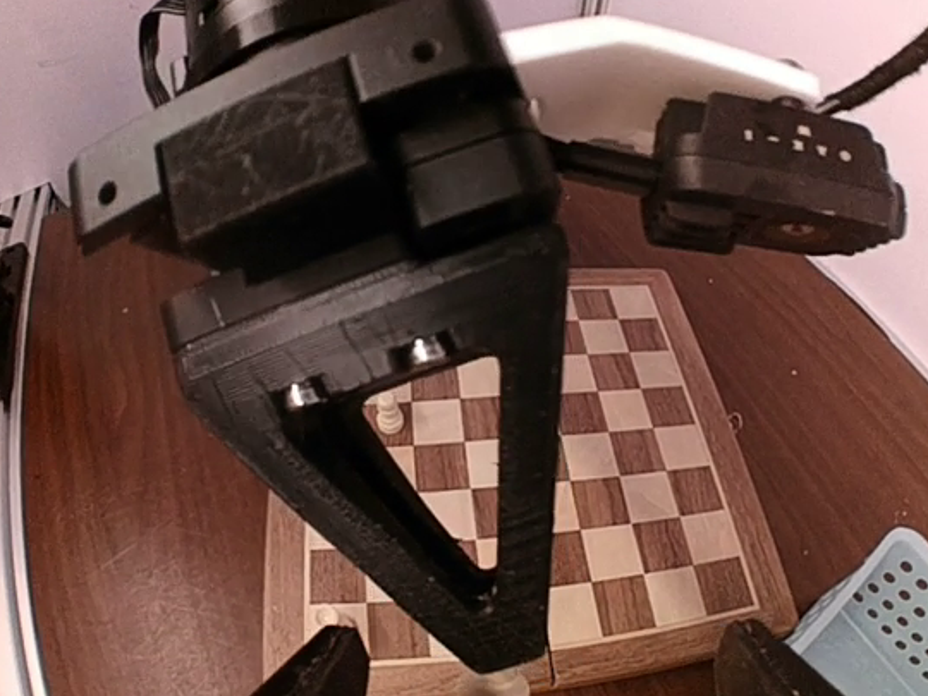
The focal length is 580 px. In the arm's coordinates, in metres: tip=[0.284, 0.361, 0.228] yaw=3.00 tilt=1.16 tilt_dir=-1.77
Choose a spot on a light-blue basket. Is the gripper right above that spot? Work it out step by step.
Light-blue basket: at (870, 636)
Where the gripper would land: (539, 664)
Offset right in the image: about 0.233 m
Offset up in the image: about 0.041 m
Image right, in the arm's axes = (cos(yaw), sin(yaw)) = (cos(3.00), sin(3.00)) = (-0.990, 0.141)
Image up, in the arm's axes = (-sin(yaw), cos(yaw)) = (-0.141, -0.990)
Move = offset right * image right + offset up * image up = 0.233 * (-0.990, 0.141) + 0.041 * (-0.141, -0.990) = (-0.236, -0.008) m
Target = tip + move = (0.284, 0.361) + (-0.236, -0.008) = (0.048, 0.353) m
Distance to move = sqrt((-0.236)^2 + (-0.008)^2) = 0.236 m
Lined up (within 0.02 m)? 0.236 >= 0.02, so no
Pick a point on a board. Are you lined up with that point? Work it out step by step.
Board: at (664, 542)
Where the gripper would land: (539, 664)
Offset right in the image: about 0.093 m
Offset up in the image: about 0.106 m
Image right, in the arm's axes = (cos(yaw), sin(yaw)) = (cos(3.00), sin(3.00)) = (-0.990, 0.141)
Image up, in the arm's axes = (-sin(yaw), cos(yaw)) = (-0.141, -0.990)
Move = offset right * image right + offset up * image up = 0.093 * (-0.990, 0.141) + 0.106 * (-0.141, -0.990) = (-0.107, -0.092) m
Target = tip + move = (0.284, 0.361) + (-0.107, -0.092) = (0.177, 0.269) m
Distance to move = sqrt((-0.107)^2 + (-0.092)^2) = 0.141 m
Lined up (within 0.02 m)? 0.141 >= 0.02, so no
